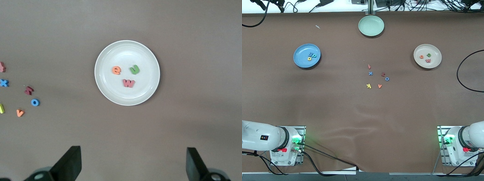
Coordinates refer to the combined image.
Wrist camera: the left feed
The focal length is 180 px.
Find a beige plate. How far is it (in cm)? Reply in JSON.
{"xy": [136, 96], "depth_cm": 56.7}
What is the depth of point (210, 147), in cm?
58.9
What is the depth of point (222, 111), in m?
0.561
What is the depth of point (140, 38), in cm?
53.7
